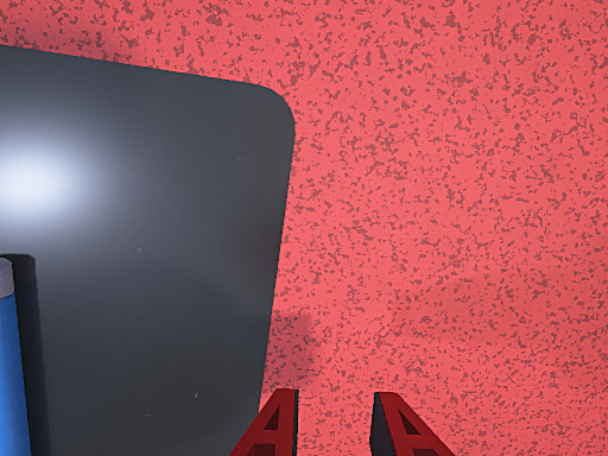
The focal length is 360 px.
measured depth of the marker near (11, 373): 13.3 cm
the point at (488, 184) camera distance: 12.8 cm
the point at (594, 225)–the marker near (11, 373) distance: 22.5 cm
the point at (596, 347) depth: 14.6 cm
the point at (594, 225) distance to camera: 13.3 cm
